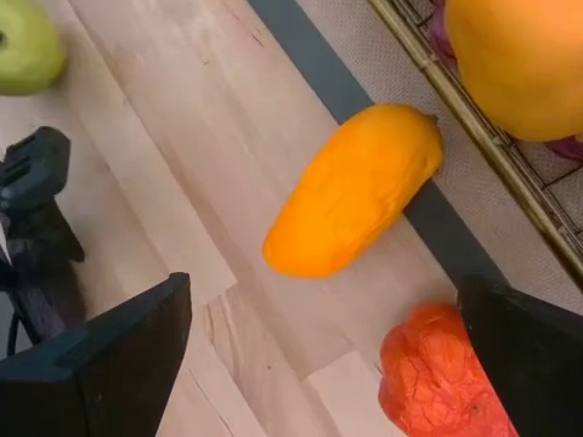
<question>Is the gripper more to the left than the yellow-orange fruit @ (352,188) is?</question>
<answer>yes</answer>
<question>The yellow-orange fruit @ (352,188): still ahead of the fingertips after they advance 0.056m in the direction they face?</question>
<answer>yes</answer>
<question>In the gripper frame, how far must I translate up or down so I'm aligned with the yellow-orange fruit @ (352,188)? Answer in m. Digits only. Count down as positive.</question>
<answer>-0.003</answer>
